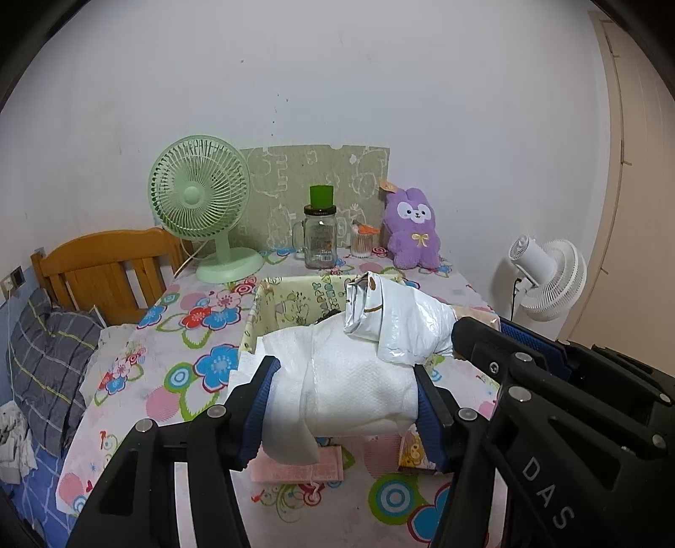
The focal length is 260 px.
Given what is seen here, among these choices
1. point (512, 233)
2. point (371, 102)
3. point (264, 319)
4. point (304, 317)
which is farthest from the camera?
point (512, 233)

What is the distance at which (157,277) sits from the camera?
67.2cm

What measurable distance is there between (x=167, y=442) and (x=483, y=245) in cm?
91.5

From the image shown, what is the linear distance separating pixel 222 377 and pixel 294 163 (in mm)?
532

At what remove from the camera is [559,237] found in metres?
0.78

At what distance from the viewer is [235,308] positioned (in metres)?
0.46

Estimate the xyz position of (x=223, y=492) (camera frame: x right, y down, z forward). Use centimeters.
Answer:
(-2.7, 4.5, 4.2)

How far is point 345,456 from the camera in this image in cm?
23.4

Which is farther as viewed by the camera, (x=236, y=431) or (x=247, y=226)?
(x=247, y=226)

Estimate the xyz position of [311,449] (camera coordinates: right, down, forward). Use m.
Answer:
(-0.011, 0.059, 0.086)

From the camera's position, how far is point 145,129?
460 millimetres

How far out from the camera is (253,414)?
0.250ft

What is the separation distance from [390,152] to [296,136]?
0.817 ft

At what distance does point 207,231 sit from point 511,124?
91.5cm

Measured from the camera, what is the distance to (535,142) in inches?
22.88

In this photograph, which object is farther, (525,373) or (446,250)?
(446,250)

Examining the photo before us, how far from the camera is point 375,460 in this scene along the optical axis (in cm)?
22.8
